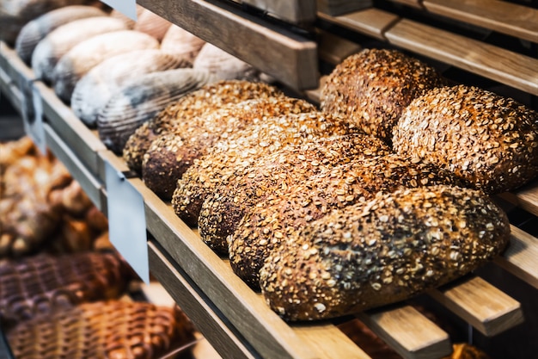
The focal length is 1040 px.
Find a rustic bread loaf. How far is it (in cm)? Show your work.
Location: (382, 252)
Edge pixels: (262, 290), (504, 214)
Size in pixels = sqrt((504 - 262)^2 + (290 - 214)^2) = 254 px
Actual size: about 22.5 cm
Depth = focal length * actual size / size in pixels = 1040 * 22.5 / 254 = 92.1 cm
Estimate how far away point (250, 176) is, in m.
1.089
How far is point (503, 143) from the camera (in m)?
1.019
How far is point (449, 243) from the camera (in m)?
0.917
